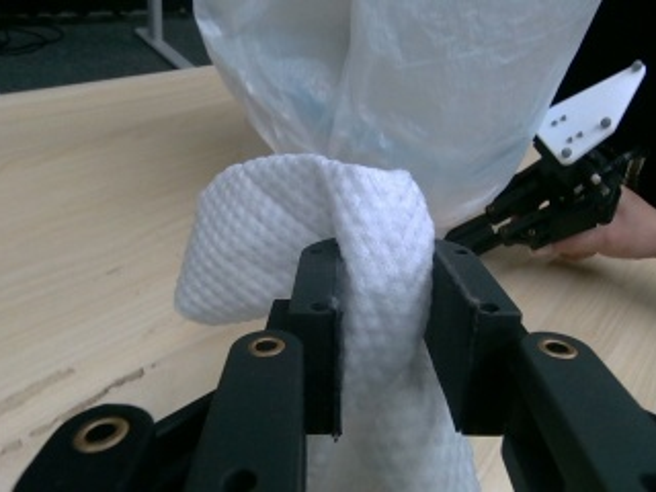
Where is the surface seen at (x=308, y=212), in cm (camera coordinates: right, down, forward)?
(-0.6, -1.0, 13.0)

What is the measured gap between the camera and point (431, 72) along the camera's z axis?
0.705 ft

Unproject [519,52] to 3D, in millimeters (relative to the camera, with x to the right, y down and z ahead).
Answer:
(95, -96, 215)

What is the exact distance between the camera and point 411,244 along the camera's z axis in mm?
104

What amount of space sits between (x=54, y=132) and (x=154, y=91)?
12.6cm

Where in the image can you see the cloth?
[320, 236]

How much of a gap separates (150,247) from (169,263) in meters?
0.021

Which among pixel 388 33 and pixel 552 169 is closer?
pixel 388 33

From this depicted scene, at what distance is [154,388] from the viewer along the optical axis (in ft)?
0.867

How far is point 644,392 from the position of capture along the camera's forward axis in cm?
34.4

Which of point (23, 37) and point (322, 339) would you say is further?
point (23, 37)

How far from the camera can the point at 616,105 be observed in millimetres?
295

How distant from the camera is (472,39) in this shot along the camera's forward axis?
0.207m

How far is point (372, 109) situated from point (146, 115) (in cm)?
32.3

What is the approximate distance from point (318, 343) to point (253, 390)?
1.9 cm

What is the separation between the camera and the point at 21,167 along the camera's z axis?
1.222 feet

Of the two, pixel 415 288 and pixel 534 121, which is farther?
pixel 534 121

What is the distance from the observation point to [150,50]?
2.059m
